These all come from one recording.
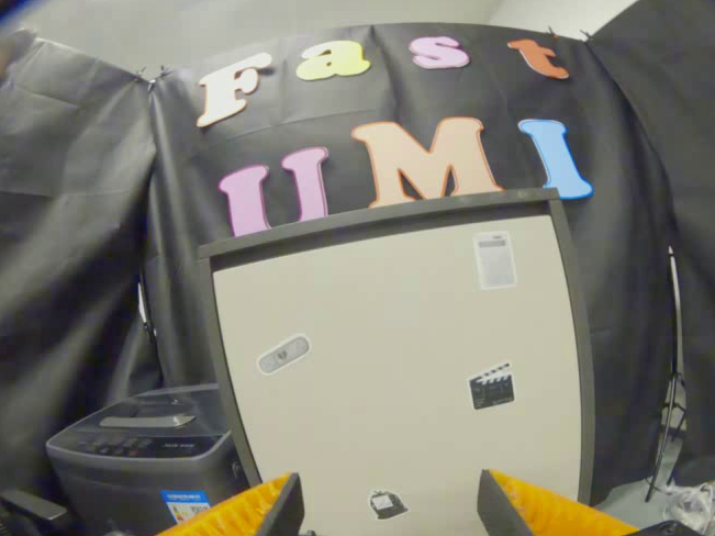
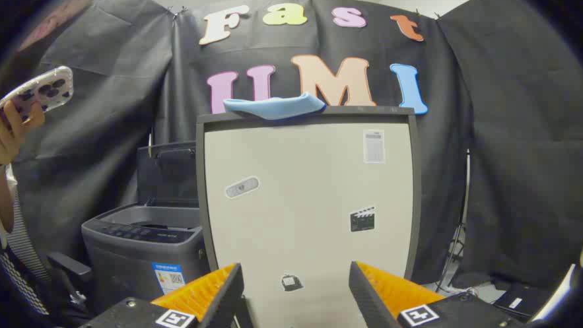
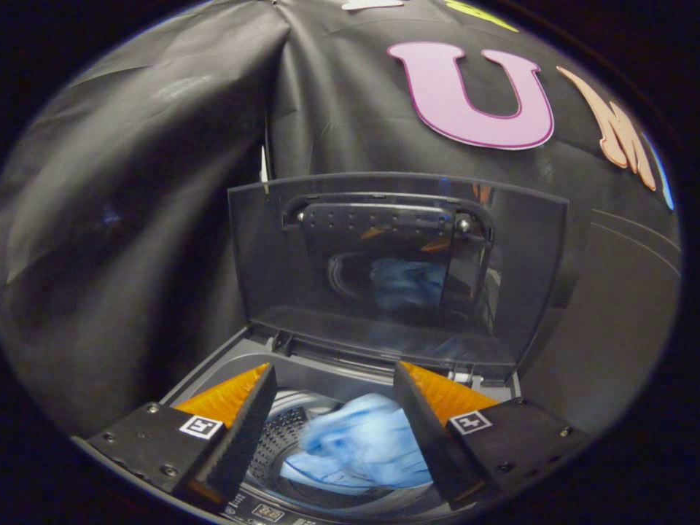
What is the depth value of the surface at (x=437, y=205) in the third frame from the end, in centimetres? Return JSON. {"value_cm": 28.5}
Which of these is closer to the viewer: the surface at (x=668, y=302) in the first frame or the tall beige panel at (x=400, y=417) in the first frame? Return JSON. {"value": "tall beige panel at (x=400, y=417) in the first frame"}
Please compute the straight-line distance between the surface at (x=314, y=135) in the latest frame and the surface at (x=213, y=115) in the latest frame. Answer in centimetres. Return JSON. {"value_cm": 21.6}
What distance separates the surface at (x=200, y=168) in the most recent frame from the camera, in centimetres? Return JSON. {"value_cm": 33.8}
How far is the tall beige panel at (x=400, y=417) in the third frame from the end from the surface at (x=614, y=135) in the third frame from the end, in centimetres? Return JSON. {"value_cm": 110.9}
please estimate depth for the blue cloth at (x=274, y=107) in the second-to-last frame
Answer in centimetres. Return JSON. {"value_cm": 26.6}
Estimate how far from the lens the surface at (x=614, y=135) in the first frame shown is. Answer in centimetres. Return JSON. {"value_cm": 81.8}
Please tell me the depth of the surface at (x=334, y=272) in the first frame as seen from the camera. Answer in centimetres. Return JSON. {"value_cm": 29.1}
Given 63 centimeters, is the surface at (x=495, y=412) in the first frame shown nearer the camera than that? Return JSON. {"value": true}
